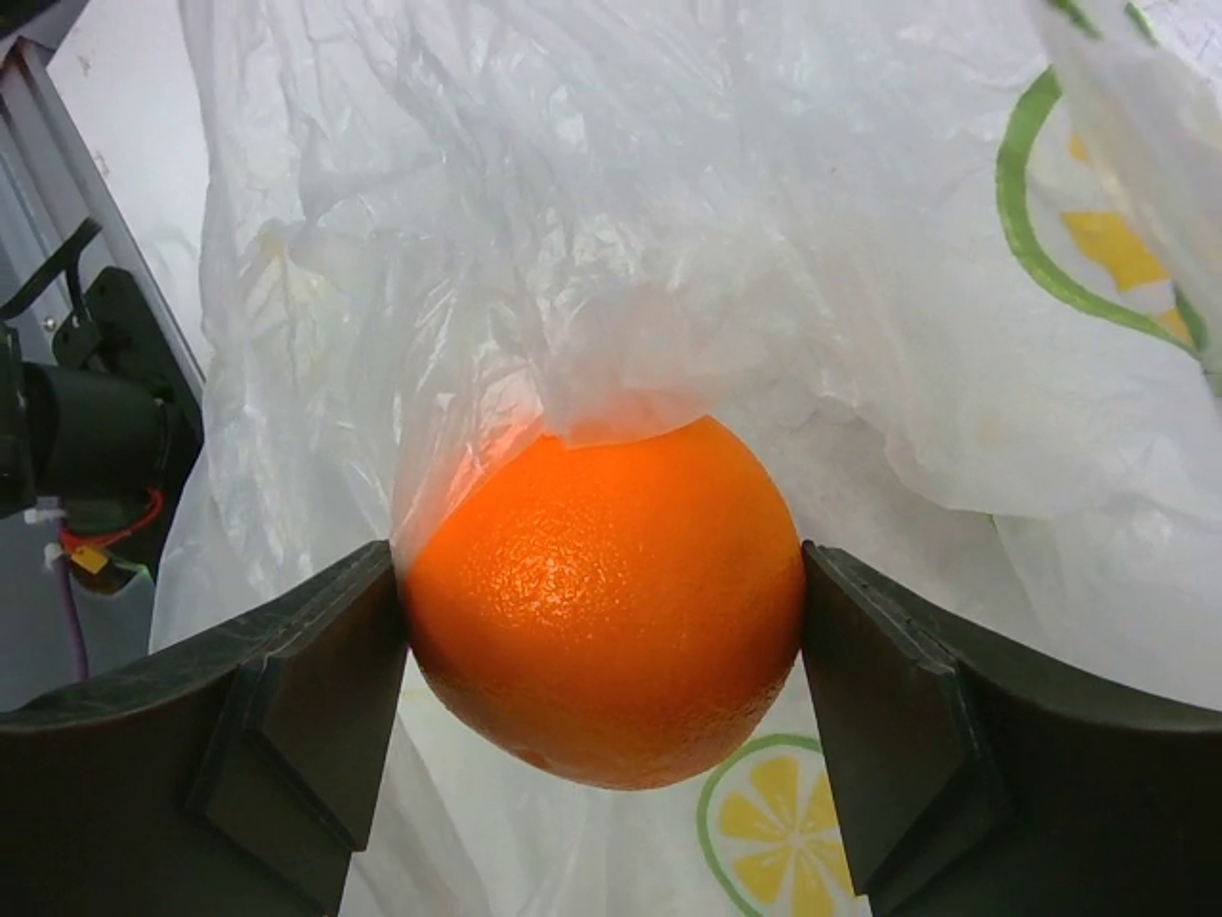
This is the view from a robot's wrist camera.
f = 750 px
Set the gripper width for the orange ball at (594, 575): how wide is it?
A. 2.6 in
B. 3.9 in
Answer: A. 2.6 in
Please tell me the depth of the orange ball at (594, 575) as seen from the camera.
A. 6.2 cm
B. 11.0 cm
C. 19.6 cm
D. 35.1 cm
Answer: B. 11.0 cm
